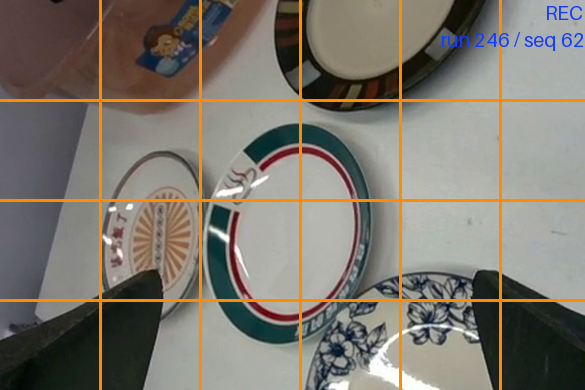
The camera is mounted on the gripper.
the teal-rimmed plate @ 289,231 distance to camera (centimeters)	48.5
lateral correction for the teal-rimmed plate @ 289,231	left
